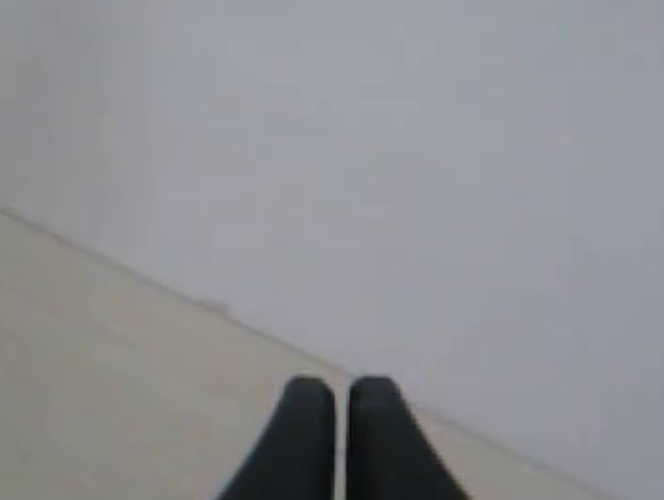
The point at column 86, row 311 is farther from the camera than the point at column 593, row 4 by 17.6 cm.
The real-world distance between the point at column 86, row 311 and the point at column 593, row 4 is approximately 35.8 cm.
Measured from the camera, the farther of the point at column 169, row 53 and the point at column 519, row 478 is the point at column 519, row 478.
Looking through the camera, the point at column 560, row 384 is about 57.3 cm away.
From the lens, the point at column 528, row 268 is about 52.5 cm away.
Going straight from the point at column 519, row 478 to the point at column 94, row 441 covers 26.6 cm.
